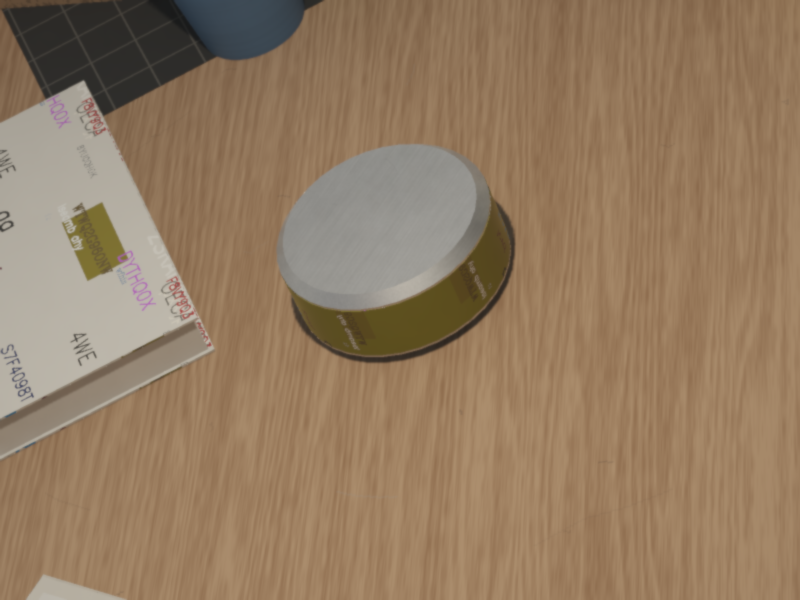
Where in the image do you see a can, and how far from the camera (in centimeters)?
(394, 250), 113.6 centimeters

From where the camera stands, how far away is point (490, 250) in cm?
114.0

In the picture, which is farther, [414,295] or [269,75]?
[269,75]

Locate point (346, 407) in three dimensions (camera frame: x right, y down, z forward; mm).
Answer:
(-20, 40, 1139)

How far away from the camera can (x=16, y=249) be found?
1230mm

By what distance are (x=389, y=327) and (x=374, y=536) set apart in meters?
0.085

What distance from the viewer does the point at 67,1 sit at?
4.471ft

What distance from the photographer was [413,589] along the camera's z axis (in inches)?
42.06

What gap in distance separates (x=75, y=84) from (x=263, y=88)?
94 millimetres

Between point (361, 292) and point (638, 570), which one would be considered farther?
point (361, 292)

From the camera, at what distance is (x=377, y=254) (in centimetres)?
113.7

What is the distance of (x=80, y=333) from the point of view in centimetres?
118.4

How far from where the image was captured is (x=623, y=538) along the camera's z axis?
1.054 metres

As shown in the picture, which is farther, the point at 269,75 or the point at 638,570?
the point at 269,75

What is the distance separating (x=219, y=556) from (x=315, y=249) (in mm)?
124

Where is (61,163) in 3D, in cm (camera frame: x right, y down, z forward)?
(-13.9, -5.6, 125.8)

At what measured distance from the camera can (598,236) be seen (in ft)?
3.797

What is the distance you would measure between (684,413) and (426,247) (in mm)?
119
